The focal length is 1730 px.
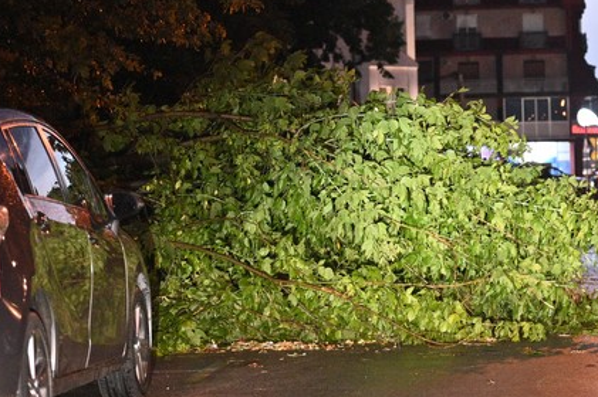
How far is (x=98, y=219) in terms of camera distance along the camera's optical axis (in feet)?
33.3

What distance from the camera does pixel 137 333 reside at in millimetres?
10756

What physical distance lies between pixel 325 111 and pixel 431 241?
1.43 m

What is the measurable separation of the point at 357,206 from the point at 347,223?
167 mm

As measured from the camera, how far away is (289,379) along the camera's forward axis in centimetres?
1164

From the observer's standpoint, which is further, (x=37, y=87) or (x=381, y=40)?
(x=381, y=40)

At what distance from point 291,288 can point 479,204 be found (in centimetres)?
173

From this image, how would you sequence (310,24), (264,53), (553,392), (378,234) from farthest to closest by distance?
(310,24) → (264,53) → (378,234) → (553,392)

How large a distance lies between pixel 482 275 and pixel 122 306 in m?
4.42

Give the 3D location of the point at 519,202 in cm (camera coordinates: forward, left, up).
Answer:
(1424, -182, -3)

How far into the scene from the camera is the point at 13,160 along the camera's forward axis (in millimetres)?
8699

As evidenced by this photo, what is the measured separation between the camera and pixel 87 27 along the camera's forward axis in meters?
19.1

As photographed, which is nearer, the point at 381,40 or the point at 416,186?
the point at 416,186

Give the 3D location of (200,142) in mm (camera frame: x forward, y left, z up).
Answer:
(14768, 836, 479)

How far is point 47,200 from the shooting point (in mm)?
8989

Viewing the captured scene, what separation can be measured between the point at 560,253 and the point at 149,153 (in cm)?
376

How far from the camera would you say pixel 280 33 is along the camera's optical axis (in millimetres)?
32403

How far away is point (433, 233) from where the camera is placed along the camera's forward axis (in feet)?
45.4

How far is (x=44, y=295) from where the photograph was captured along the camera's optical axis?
8567 mm

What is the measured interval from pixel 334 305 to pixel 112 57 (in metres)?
6.07

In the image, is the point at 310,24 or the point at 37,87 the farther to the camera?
the point at 310,24

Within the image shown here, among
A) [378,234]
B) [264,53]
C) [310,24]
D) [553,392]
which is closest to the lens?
[553,392]

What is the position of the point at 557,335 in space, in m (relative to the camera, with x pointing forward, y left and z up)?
(14.34, -2.15, -1.14)
